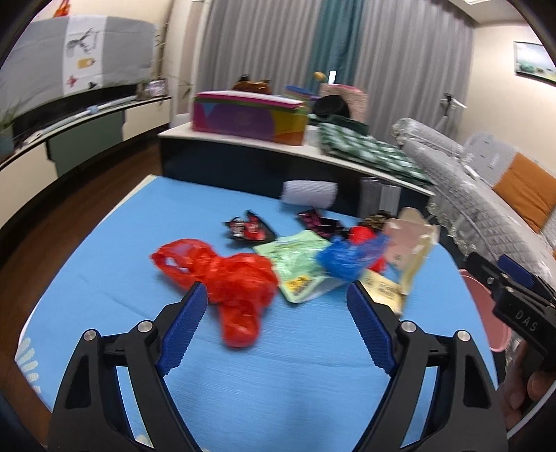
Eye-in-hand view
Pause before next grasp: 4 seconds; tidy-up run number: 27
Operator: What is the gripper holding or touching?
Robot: Nothing that can be seen.
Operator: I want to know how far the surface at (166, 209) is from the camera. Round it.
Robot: 13 inches
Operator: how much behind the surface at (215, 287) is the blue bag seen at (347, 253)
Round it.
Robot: 2 inches
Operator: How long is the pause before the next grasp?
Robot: 4 seconds
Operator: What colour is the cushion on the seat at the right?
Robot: The cushion is orange-brown.
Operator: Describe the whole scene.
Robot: A tabletop in a room holds a group of crumpled packets and wrappers in several colours, with black gripper parts reaching in from the bottom of the view. Behind it are a low unit with a patterned box and a checked cloth on top, and tall curtains. A seat with a cushion is on the right, and a hand is partly visible at the right edge.
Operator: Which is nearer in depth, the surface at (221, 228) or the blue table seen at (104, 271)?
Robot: the blue table seen at (104, 271)
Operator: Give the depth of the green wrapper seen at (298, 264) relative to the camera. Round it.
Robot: 11 inches
